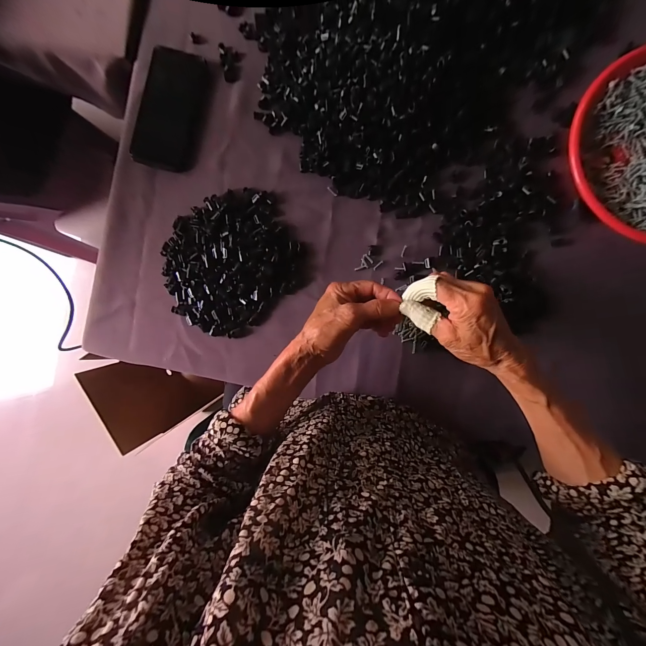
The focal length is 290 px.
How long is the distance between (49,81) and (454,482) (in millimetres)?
839

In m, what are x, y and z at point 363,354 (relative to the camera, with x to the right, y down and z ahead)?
(0.055, 0.043, 0.397)

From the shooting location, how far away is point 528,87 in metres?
0.378

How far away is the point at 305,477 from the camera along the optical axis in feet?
0.761

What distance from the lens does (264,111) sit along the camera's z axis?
0.401 m

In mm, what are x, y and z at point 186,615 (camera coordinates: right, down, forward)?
(-78, 168, 166)

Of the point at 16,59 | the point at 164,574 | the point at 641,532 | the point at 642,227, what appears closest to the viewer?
the point at 164,574

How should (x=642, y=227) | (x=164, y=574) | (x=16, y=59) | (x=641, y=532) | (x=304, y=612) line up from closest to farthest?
(x=304, y=612) < (x=164, y=574) < (x=641, y=532) < (x=642, y=227) < (x=16, y=59)

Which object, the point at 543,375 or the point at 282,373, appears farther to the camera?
the point at 543,375

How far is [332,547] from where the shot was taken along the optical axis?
0.180m

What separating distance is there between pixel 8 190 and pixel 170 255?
50.6 cm

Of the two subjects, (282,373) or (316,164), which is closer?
(282,373)

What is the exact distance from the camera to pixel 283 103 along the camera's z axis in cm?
39.4

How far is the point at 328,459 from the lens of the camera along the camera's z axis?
26.3 cm

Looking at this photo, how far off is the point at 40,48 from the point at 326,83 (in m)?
0.427

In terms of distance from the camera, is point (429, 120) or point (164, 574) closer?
point (164, 574)

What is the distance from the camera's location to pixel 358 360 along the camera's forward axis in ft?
1.300

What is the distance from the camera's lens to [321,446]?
273 mm

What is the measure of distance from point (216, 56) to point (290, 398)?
0.476 metres

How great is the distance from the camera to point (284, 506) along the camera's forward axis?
0.204m

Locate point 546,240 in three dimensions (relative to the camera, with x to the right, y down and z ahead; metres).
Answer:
(0.288, -0.107, 0.375)

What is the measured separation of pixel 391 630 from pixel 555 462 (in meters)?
0.253

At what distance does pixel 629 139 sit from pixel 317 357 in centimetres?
47.5
